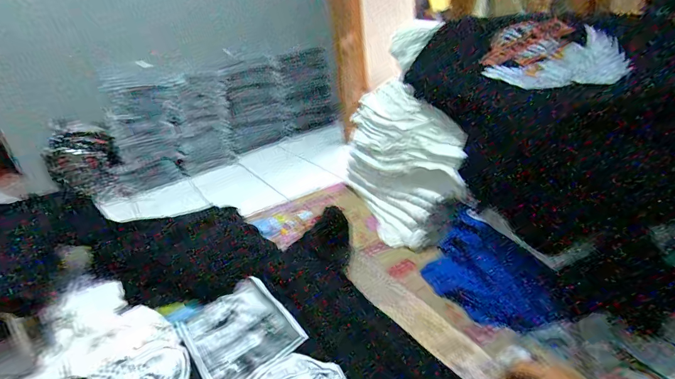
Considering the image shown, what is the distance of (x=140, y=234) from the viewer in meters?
1.334

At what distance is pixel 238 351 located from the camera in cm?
50.0

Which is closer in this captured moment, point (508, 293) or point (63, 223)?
point (508, 293)

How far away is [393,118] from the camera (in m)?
1.233

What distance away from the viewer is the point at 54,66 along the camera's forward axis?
1661 millimetres

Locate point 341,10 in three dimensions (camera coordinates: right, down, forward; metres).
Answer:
(0.024, -1.061, 2.084)

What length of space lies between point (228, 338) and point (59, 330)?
0.893 metres

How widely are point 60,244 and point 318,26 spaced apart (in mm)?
1643

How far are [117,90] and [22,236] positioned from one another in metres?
0.926

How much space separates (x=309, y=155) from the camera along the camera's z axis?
206.0 centimetres

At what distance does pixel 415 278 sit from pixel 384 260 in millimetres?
193

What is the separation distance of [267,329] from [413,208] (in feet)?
2.544

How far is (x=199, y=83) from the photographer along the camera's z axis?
192.8 centimetres

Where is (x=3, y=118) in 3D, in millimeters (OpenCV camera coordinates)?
(-1590, -340, 1640)

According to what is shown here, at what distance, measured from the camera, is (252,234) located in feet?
4.440

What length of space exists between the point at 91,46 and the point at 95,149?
0.523 metres

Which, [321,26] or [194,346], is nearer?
[194,346]

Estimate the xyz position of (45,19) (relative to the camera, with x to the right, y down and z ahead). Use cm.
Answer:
(-130.8, -76.5, 154.8)

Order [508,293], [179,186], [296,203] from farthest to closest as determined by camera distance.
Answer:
[179,186], [296,203], [508,293]

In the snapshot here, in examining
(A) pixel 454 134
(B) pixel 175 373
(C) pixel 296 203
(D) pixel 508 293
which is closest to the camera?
(B) pixel 175 373

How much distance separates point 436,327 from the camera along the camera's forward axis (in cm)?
53.6

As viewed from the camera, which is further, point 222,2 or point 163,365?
point 222,2

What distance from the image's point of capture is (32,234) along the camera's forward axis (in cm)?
119.8
